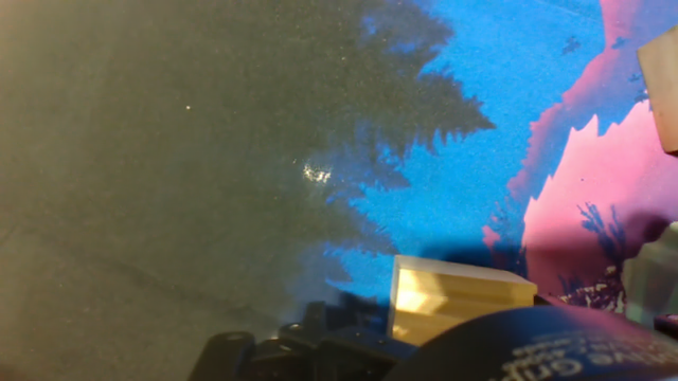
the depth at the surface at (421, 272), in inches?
8
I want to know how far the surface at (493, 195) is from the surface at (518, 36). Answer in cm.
9
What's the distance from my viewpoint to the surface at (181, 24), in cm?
28
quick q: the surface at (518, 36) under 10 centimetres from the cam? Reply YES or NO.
NO.
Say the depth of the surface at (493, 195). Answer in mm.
270
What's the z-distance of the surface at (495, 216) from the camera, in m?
0.27
